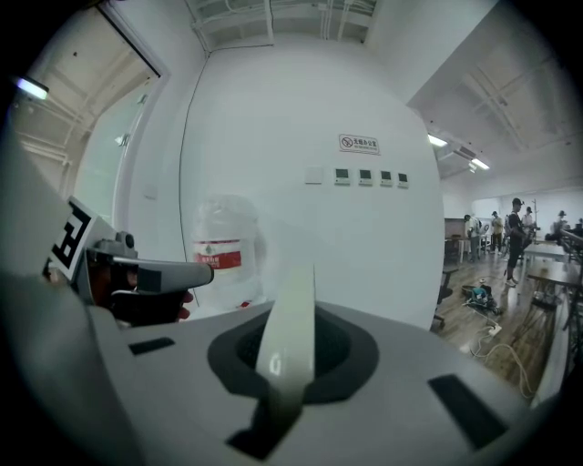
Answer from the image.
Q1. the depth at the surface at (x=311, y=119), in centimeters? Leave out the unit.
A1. 65.7

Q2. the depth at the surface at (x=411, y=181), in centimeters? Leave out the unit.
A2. 66.9

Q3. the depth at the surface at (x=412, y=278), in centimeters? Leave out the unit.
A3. 68.5

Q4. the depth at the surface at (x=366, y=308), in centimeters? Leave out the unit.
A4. 68.6

